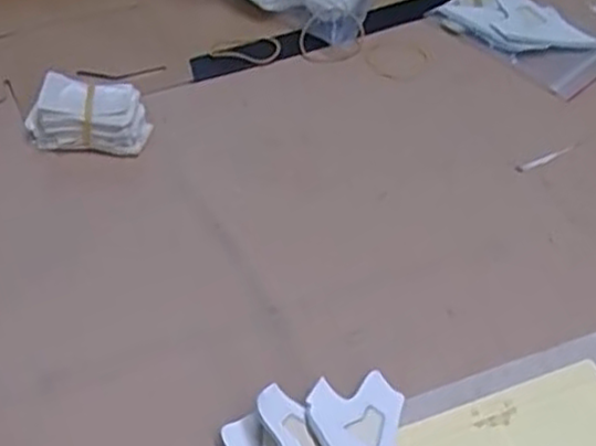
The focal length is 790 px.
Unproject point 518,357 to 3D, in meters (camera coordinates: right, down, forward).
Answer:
(0.112, 0.069, 0.407)

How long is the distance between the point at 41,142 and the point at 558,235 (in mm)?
326

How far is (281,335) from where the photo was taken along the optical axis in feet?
1.374

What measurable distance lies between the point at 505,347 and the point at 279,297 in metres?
0.122

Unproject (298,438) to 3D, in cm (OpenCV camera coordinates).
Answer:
(0.0, 9.7, 35.6)

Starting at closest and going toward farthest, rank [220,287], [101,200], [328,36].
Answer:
[220,287], [101,200], [328,36]

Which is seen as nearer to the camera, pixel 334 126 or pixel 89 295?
pixel 89 295

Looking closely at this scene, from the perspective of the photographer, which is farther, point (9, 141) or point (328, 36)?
point (328, 36)

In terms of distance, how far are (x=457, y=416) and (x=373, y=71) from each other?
0.885ft

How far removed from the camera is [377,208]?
473 mm

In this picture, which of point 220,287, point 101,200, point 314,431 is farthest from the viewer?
point 101,200

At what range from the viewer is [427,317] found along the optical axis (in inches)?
16.59

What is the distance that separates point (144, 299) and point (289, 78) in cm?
20.2

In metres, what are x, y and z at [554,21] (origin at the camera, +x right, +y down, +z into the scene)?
(0.190, -0.149, 0.585)

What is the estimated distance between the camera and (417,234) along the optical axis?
46.2cm

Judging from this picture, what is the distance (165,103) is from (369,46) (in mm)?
157

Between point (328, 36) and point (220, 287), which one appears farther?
point (328, 36)

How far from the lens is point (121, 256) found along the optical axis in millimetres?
465

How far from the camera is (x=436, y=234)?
0.462 m

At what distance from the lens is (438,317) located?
42.2 centimetres

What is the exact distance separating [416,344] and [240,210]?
136mm

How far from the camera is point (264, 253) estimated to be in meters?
0.455

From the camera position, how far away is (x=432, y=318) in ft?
1.380
